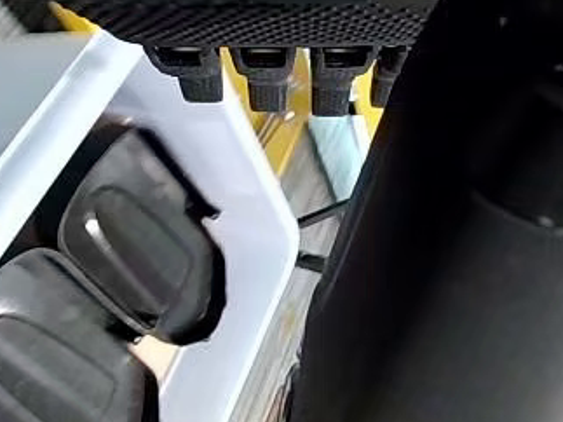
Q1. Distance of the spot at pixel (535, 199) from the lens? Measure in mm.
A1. Close to 60 mm.

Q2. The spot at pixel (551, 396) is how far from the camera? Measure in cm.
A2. The camera is 7.6 cm from the spot at pixel (551, 396).

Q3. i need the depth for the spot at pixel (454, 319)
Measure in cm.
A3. 7.2 cm.

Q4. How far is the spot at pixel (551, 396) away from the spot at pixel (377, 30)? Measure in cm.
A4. It's about 6.3 cm.

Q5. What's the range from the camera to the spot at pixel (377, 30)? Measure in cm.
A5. About 9.0 cm.

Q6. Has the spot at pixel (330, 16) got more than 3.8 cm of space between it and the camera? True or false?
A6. True.

